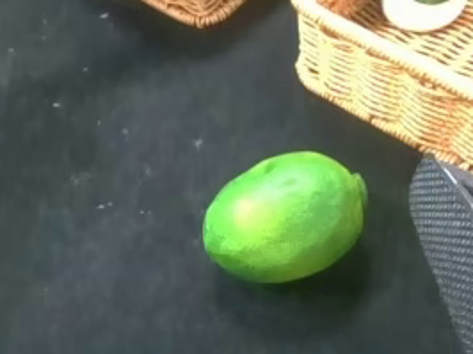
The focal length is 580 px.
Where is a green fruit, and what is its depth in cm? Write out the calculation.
Location: (287, 210)
Edge pixels: (205, 217), (363, 217)
Apparent size = 363 - 205 = 158 px
True size ≈ 7.8 cm
Distance from the camera = focal length * true size / apparent size = 580 * 7.8 / 158 = 28.6 cm
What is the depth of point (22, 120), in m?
0.431
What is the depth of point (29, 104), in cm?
43.8
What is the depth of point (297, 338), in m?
0.298
